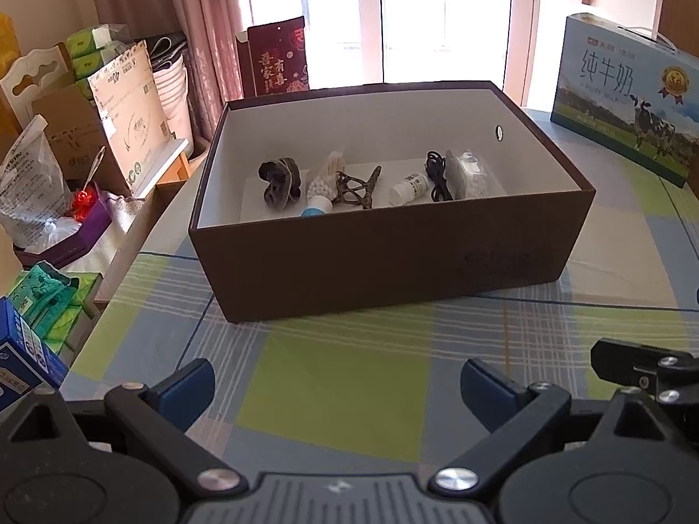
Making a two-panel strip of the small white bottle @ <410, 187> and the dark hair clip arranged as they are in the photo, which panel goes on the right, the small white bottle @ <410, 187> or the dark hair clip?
the small white bottle

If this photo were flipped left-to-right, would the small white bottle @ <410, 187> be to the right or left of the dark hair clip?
left

